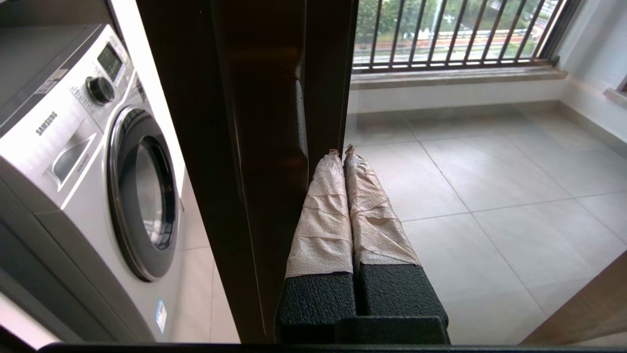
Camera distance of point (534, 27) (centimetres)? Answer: Approx. 205.3 centimetres
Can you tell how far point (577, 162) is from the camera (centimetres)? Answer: Approx. 183.1 centimetres
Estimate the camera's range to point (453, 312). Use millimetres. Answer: Approx. 1201 millimetres
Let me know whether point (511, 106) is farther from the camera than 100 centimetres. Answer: Yes
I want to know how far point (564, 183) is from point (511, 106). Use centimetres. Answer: Approx. 70.6 centimetres
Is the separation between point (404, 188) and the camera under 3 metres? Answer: Yes
